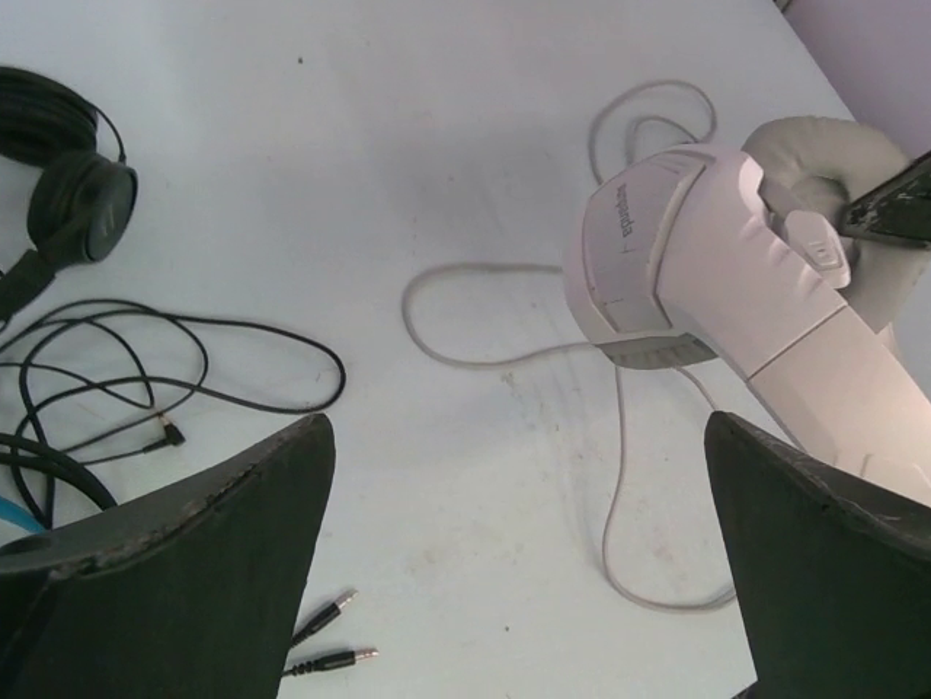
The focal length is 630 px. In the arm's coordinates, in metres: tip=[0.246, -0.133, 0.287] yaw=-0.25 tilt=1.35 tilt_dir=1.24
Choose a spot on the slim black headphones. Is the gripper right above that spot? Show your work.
Slim black headphones: at (22, 115)
Spot straight below the gripper: (377, 569)
Error right in the image ≈ -0.244 m
Error up in the image ≈ 0.245 m
Image right, in the arm's axes = (cos(yaw), sin(yaw)) = (cos(-0.25), sin(-0.25)) = (0.969, -0.247)
Image up, in the arm's axes = (-sin(yaw), cos(yaw)) = (0.247, 0.969)
Move = error right * image right + error up * image up = -0.244 * (0.969, -0.247) + 0.245 * (0.247, 0.969) = (-0.176, 0.298) m
Goal = tip + move = (0.246, -0.133) + (-0.176, 0.298) = (0.070, 0.165) m
Length of the move = sqrt((-0.176)^2 + 0.298^2) = 0.346 m
Lined up (within 0.02 m)? 0.346 >= 0.02, so no
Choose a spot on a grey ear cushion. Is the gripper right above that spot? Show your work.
Grey ear cushion: at (831, 159)
Spot straight below the gripper: (377, 569)
Error right in the image ≈ 0.159 m
Error up in the image ≈ 0.154 m
Image right, in the arm's axes = (cos(yaw), sin(yaw)) = (cos(-0.25), sin(-0.25)) = (0.969, -0.247)
Image up, in the arm's axes = (-sin(yaw), cos(yaw)) = (0.247, 0.969)
Move = error right * image right + error up * image up = 0.159 * (0.969, -0.247) + 0.154 * (0.247, 0.969) = (0.192, 0.110) m
Goal = tip + move = (0.246, -0.133) + (0.192, 0.110) = (0.438, -0.023) m
Length of the move = sqrt(0.192^2 + 0.110^2) = 0.221 m
Lined up (within 0.02 m)? 0.221 >= 0.02, so no
